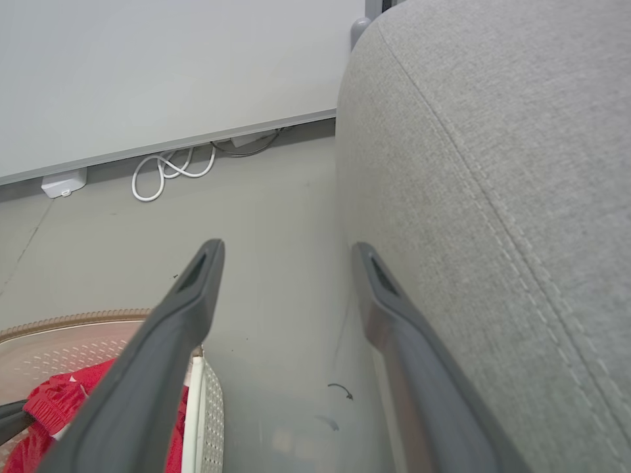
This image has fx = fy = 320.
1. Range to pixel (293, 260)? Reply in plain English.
Along the camera's viewing axis, pixel (293, 260) is 21.2 inches out.
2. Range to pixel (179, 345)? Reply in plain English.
Along the camera's viewing axis, pixel (179, 345) is 2.8 inches out.
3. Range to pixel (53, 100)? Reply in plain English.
Along the camera's viewing axis, pixel (53, 100) is 21.6 inches out.
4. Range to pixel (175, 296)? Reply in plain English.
Along the camera's viewing axis, pixel (175, 296) is 3.1 inches out.
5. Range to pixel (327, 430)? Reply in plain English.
Along the camera's viewing axis, pixel (327, 430) is 15.0 inches out.
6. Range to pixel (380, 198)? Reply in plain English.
Along the camera's viewing axis, pixel (380, 198) is 8.9 inches out.
